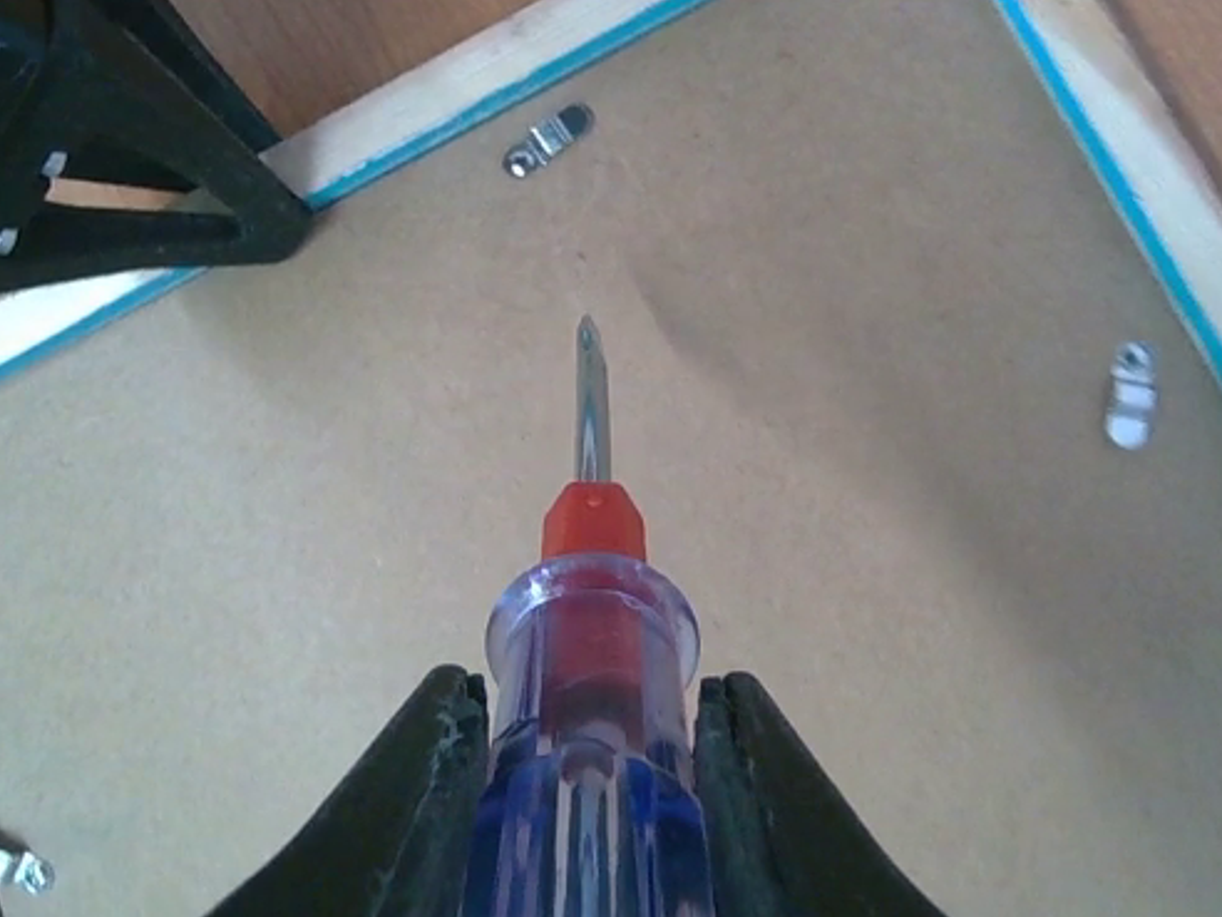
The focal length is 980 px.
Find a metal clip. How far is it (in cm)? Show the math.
Position in the image: (550, 142)
Edge pixels: (507, 172), (588, 107)
Size in pixels = √((588 - 507)² + (172 - 107)²) = 104 px
Actual size ≈ 2.4 cm
Depth = focal length · actual size / size in pixels = 980 · 2.4 / 104 = 22.6 cm
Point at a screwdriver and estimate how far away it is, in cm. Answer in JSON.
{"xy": [594, 530], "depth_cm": 12.5}
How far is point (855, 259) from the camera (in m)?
0.218
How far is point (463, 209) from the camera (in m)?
0.230
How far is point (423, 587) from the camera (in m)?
0.225
